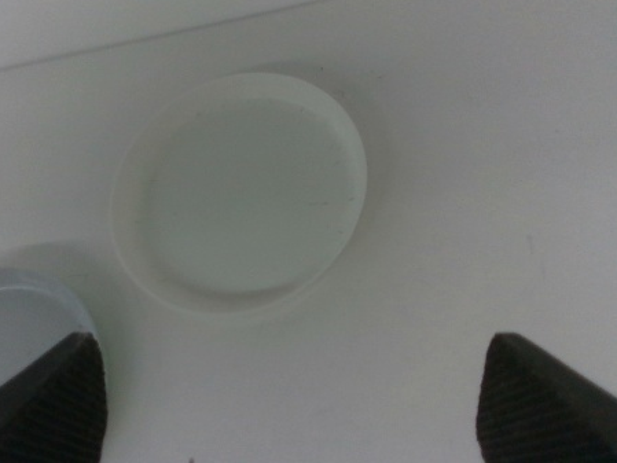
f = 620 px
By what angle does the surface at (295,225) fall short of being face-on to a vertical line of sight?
1°.
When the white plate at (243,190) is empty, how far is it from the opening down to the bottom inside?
1.3 centimeters.
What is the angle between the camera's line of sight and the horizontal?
64°.
